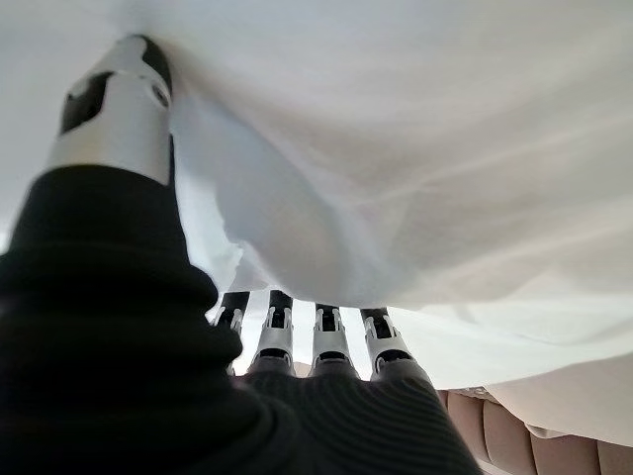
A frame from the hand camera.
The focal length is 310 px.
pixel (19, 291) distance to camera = 4.7cm
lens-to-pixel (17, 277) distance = 4.7cm
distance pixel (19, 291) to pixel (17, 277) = 0.2cm
